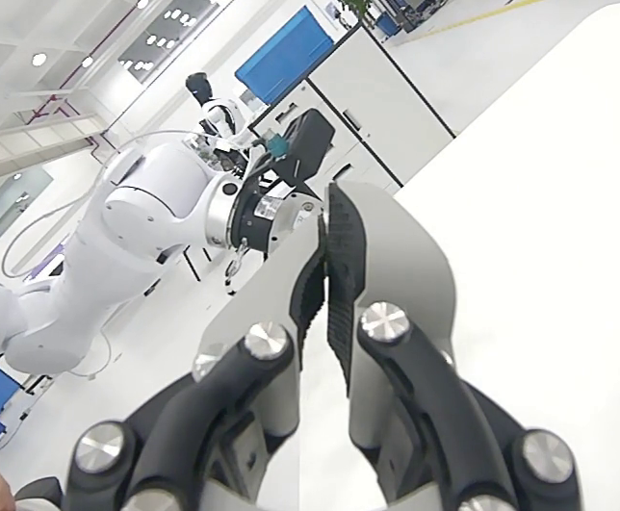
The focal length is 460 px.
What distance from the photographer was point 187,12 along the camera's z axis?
5715mm

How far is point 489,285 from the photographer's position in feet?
1.278

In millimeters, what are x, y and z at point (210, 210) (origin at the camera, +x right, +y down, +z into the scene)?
(-97, -42, 439)

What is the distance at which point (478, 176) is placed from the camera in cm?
54.0

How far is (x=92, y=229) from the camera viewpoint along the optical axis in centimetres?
46.8

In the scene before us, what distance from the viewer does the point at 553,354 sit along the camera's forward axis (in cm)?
29.5

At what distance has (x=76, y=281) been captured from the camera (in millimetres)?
509

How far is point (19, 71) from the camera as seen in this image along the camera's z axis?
5.193m

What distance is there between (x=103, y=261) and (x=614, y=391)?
452 millimetres

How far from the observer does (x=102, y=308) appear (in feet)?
1.758

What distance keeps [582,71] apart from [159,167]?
1.577ft

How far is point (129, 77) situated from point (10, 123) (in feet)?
5.615

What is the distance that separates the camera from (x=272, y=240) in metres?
0.439

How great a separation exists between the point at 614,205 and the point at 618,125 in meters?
0.106

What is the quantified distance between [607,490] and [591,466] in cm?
1.5

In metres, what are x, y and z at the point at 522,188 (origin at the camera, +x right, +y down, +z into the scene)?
(0.207, -0.065, 0.453)

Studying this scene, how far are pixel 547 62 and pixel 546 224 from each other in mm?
345

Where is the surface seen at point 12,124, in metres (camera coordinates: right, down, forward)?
(-3.967, -1.718, 5.759)
